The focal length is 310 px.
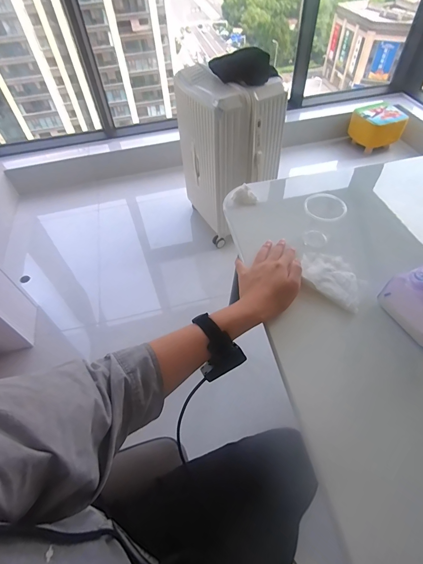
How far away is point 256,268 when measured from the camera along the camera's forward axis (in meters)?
0.523

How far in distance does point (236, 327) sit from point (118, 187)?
7.309 ft

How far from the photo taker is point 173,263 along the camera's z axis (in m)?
2.856

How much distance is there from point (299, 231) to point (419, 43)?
7.829ft

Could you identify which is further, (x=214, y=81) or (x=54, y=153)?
(x=54, y=153)

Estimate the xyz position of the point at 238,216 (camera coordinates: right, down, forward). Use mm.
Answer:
(59, -145, 678)

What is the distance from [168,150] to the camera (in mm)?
2220

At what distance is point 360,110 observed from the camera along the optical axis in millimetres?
2085

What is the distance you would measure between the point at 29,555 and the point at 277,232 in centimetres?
60.9

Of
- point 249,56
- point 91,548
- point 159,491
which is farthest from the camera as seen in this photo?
point 249,56

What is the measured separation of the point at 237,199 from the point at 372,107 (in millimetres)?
2060

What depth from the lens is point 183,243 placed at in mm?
2770

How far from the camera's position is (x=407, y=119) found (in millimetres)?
1966

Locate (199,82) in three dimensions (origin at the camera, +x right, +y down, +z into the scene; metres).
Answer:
(-0.048, -0.821, 1.262)

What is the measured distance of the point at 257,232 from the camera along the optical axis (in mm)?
680

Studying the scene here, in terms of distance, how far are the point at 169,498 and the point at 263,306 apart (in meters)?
0.414

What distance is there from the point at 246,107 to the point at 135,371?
3.536 feet

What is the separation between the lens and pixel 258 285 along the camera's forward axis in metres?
0.484

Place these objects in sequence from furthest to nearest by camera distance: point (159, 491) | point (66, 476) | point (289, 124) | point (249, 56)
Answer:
point (289, 124) > point (249, 56) > point (159, 491) > point (66, 476)

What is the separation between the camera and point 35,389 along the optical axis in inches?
10.71

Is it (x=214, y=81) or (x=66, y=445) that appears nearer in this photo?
(x=66, y=445)

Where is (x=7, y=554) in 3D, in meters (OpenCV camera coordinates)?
(-0.127, 0.169, 0.190)

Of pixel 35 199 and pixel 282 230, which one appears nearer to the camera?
pixel 282 230
